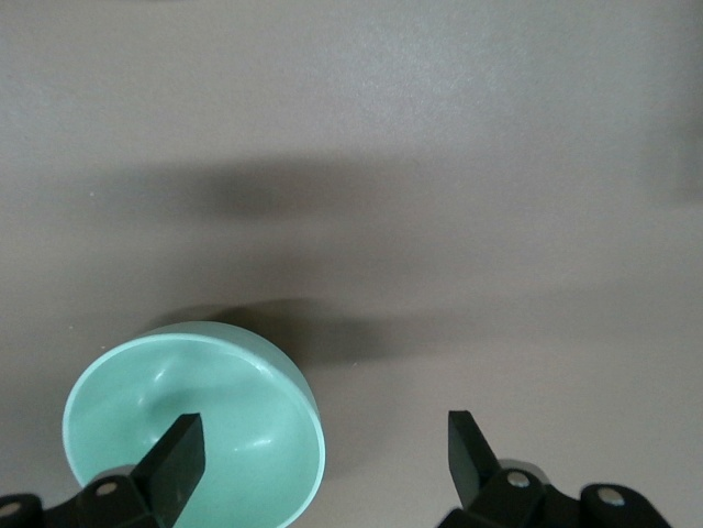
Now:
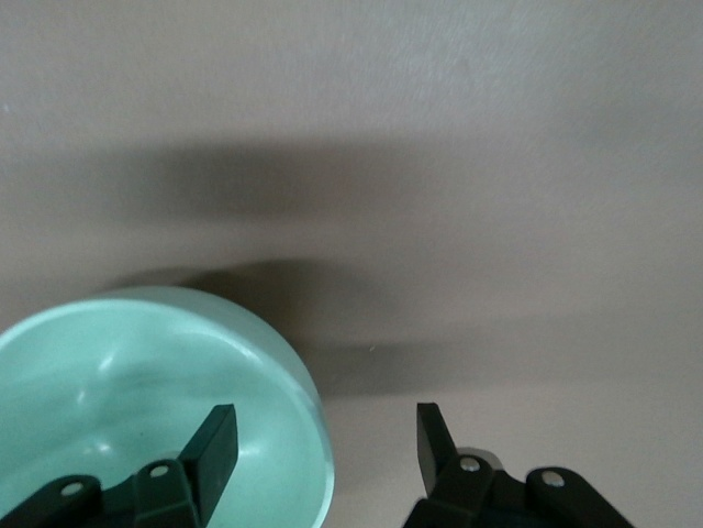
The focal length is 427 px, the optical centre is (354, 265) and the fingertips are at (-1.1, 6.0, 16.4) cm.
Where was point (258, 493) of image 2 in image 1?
[270, 473]
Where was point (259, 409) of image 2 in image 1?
[269, 410]
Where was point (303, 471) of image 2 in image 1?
[303, 458]
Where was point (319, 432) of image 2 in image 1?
[316, 427]
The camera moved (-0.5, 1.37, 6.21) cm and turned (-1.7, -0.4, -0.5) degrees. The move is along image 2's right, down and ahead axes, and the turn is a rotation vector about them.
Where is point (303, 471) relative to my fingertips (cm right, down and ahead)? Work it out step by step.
In image 1: (303, 458)
Lens distortion: small
Corrected for the turn = (303, 458) rotated by (1.7, 0.4, 0.5) degrees = (305, 442)
Disparity in y = 442 - 471 = -29 px
Pixels from centre = 442 - 265 = 177 px
Depth = (focal length * move down - pixels from centre * move ahead) / disparity = (427 * 1.37 - 177 * 6.21) / (-29) = (584.99 - 1099.17) / (-29) = -514.18 / (-29) = 17.7 cm
Right of the camera = (x - centre x) * depth / focal length = (303 - 354) * 17.7 / 427 = -2.1 cm
Down from the camera = (y - centre y) * depth / focal length = (471 - 265) * 17.7 / 427 = 8.5 cm
From the fingertips = (right, down, depth) - fingertips = (-2.1, 8.5, 17.7) - (-1.1, 6.0, 16.4) = (-1.0, 2.5, 1.3) cm
Between the fingers? no
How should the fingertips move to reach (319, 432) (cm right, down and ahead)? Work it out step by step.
In image 1: (316, 427)
Lens distortion: small
Corrected for the turn = (316, 427) rotated by (1.7, 0.4, 0.5) degrees = (318, 412)
Disparity in y = 412 - 432 = -20 px
Pixels from centre = 412 - 265 = 147 px
Depth = (focal length * move down - pixels from centre * move ahead) / disparity = (427 * 1.37 - 147 * 6.21) / (-20) = (584.99 - 912.87) / (-20) = -327.88 / (-20) = 16.4 cm
Right of the camera = (x - centre x) * depth / focal length = (319 - 354) * 16.4 / 427 = -1.3 cm
Down from the camera = (y - centre y) * depth / focal length = (432 - 265) * 16.4 / 427 = 6.4 cm
From the fingertips = (right, down, depth) - fingertips = (-1.3, 6.4, 16.4) - (-1.1, 6.0, 16.4) = (-0.2, 0.4, 0.0) cm
Between the fingers? yes
